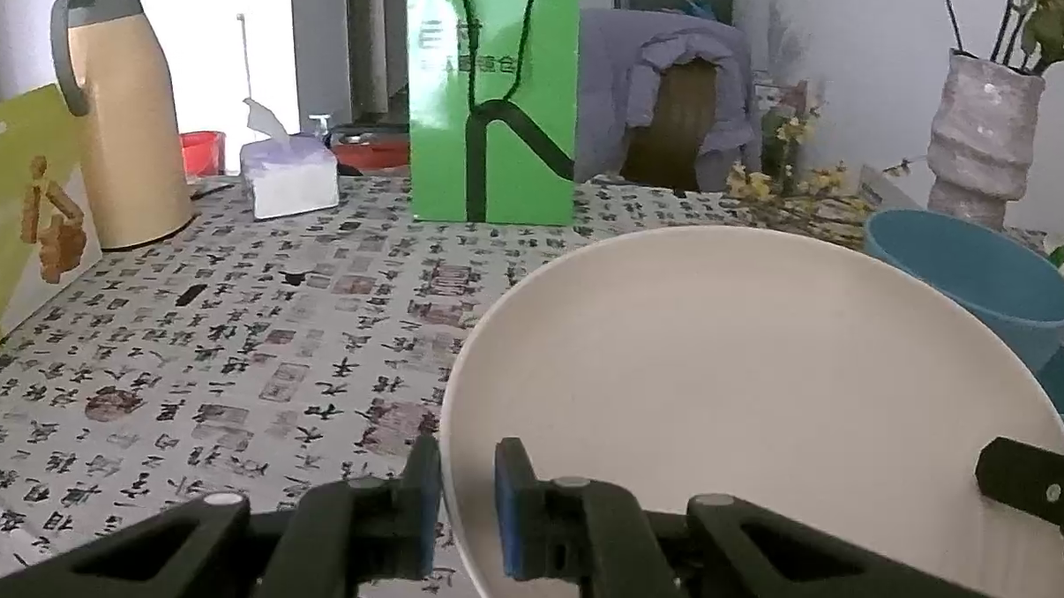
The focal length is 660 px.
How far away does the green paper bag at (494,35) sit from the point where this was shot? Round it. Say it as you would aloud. twenty-five inches
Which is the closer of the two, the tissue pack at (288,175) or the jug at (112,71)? the jug
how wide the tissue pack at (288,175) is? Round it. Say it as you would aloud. four inches
